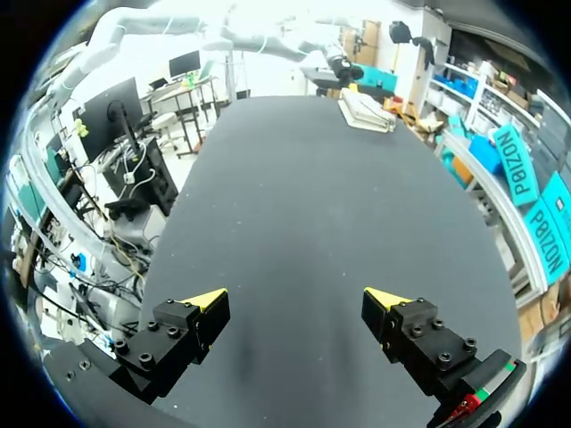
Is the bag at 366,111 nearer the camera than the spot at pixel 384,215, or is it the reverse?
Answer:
The spot at pixel 384,215, by the look of it.
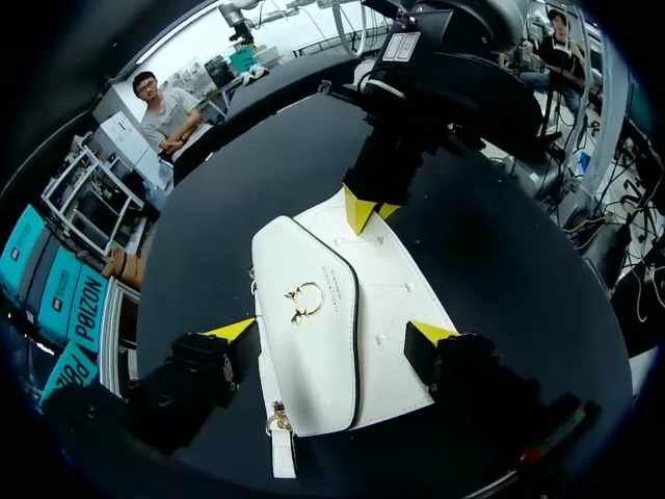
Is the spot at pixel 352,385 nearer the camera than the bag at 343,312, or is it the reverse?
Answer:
The spot at pixel 352,385, by the look of it.
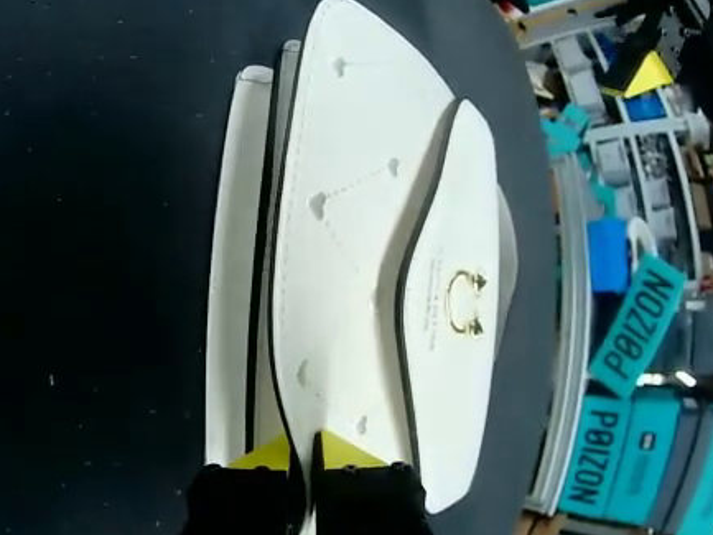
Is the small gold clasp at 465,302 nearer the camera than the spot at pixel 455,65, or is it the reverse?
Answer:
The small gold clasp at 465,302, by the look of it.
